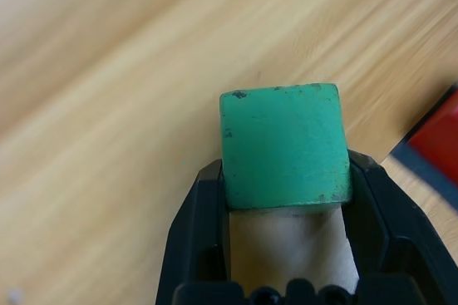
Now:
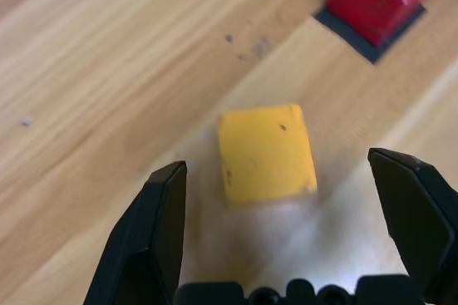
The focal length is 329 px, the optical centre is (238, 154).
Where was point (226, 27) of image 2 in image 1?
hidden
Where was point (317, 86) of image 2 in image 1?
hidden
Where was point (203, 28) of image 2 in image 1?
hidden
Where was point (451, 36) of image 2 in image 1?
out of view
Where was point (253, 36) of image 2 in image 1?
hidden
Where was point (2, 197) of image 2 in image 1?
out of view
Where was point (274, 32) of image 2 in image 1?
hidden
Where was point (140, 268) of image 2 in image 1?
on the gripper
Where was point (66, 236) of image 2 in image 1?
out of view
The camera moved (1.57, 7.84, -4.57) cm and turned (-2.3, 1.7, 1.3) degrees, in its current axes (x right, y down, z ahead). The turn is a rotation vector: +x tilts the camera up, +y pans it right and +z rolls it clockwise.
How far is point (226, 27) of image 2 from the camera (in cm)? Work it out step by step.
Match in image 1: hidden, so can't triangulate
Depth ~ 19.7 cm
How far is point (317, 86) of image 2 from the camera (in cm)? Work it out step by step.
Match in image 1: hidden, so can't triangulate
Depth ~ 18.7 cm
